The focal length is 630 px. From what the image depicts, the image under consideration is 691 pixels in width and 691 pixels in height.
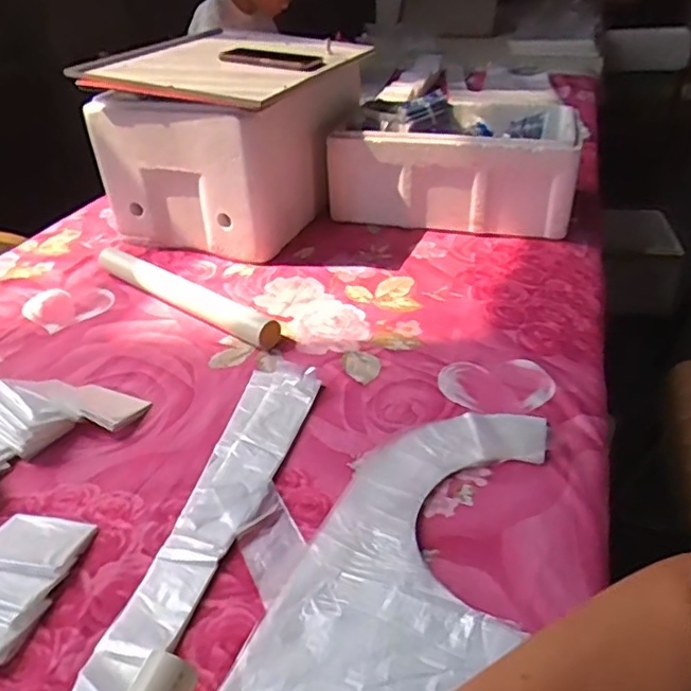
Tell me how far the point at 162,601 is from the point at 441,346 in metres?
0.429

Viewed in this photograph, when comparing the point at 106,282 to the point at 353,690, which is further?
the point at 106,282

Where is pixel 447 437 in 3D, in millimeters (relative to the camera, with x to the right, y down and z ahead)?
(101, 91, 628)

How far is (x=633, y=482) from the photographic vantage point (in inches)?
53.68

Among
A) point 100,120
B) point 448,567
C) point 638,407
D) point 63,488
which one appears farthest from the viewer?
point 638,407

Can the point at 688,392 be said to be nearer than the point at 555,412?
No

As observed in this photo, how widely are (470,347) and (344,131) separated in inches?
17.67

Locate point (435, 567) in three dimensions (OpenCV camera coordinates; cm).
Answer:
(7.4, 18.4, 52.5)

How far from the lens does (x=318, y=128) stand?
1.003m

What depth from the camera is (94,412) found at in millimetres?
667

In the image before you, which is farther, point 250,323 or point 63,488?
point 250,323

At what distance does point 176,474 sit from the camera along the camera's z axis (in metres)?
0.625

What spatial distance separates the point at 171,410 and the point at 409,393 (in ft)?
0.871

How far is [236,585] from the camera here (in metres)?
0.518

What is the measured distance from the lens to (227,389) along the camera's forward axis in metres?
0.732

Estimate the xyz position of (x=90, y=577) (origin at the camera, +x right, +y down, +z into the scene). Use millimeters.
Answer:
(-212, 192, 526)

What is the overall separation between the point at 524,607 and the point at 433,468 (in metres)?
0.152

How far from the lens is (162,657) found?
42.5cm

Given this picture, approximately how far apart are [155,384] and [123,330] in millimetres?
135

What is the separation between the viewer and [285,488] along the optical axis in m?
0.601

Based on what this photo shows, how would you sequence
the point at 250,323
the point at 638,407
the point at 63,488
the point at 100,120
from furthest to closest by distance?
the point at 638,407 → the point at 100,120 → the point at 250,323 → the point at 63,488

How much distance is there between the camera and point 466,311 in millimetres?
839

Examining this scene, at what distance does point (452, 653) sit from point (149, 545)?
270mm
